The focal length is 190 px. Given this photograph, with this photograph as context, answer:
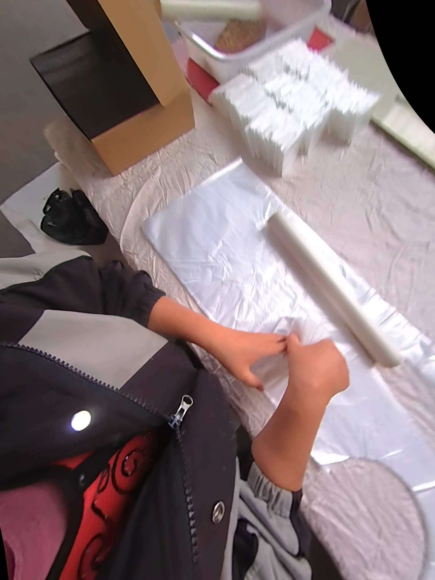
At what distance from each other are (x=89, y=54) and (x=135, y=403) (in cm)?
80.8

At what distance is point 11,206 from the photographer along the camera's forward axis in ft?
2.133

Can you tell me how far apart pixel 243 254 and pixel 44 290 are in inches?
13.21

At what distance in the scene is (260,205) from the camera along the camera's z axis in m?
0.441

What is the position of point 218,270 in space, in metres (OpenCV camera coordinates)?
(0.003, -0.042, 0.406)

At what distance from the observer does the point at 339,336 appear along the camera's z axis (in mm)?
367

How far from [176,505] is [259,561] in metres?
0.161

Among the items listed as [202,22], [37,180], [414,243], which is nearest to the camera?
[414,243]

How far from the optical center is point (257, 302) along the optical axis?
0.392 metres

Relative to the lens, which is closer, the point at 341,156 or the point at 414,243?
the point at 414,243

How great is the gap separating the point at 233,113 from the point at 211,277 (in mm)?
405

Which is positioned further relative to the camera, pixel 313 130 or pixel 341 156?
pixel 341 156

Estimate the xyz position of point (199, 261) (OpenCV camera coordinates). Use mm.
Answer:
(-40, -62, 410)

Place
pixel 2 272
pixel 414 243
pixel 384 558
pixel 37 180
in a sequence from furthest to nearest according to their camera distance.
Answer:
pixel 37 180 → pixel 414 243 → pixel 384 558 → pixel 2 272

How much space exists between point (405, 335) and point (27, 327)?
565 millimetres

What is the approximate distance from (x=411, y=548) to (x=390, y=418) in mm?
179

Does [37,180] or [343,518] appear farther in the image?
[37,180]

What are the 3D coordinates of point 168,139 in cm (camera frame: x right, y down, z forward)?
(-12.7, -38.5, 47.7)

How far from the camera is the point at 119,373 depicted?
0.191m

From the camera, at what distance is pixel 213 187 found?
445 millimetres

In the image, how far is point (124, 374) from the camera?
0.194 metres

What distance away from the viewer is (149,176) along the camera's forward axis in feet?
1.517

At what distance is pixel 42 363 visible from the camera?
132mm
